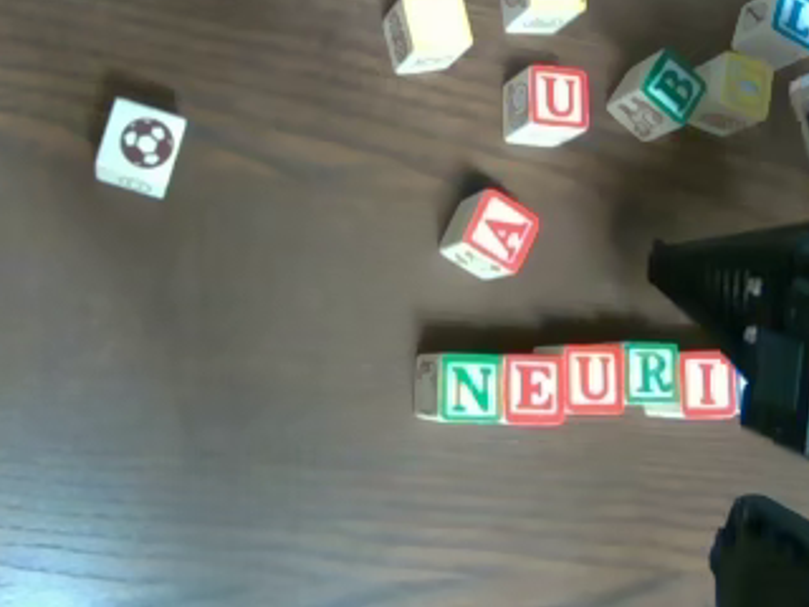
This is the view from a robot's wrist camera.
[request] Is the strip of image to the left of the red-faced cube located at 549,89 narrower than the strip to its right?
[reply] no
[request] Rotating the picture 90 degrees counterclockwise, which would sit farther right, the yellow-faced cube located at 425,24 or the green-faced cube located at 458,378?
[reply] the green-faced cube
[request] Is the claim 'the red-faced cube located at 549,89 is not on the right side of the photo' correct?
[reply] no
